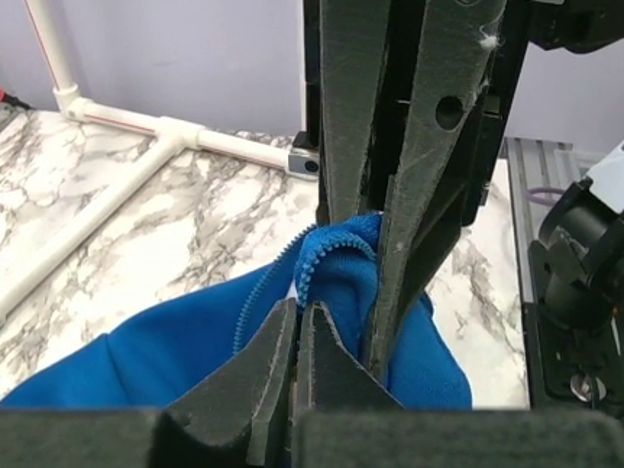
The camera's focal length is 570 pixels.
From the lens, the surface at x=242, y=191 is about 28.0 inches away.
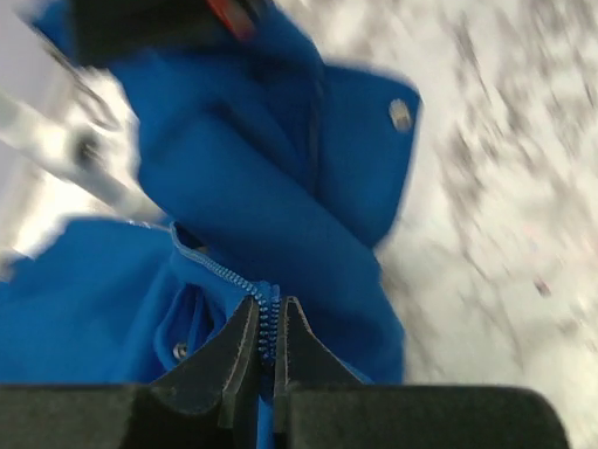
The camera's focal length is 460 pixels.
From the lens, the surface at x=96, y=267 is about 13.0 inches away.
